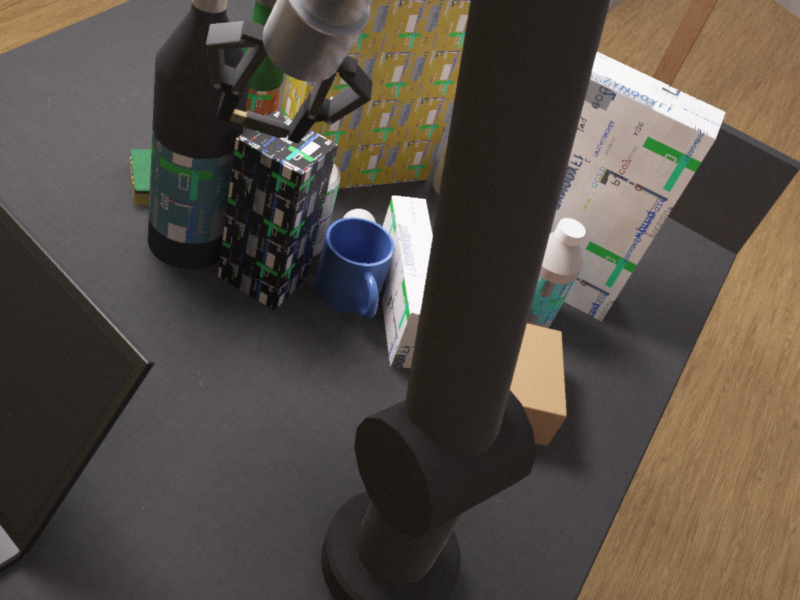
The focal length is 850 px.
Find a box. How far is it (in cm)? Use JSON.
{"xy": [405, 275], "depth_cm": 88.5}
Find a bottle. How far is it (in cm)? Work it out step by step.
Location: (190, 145)
Edges: (152, 132), (238, 136)
Size in pixels = sqrt((238 - 152)^2 + (136 - 132)^2) = 86 px
Physical size: about 8.3 cm
Depth = focal length * physical size / size in pixels = 850 * 8.3 / 86 = 82.0 cm
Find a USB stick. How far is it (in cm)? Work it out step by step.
Location: (261, 123)
Edges: (233, 114), (289, 132)
Size in pixels = sqrt((289 - 233)^2 + (132 - 114)^2) = 59 px
Physical size: about 4.8 cm
Depth = focal length * physical size / size in pixels = 850 * 4.8 / 59 = 69.2 cm
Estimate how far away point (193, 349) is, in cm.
86.5
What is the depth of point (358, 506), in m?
0.750
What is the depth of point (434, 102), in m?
1.047
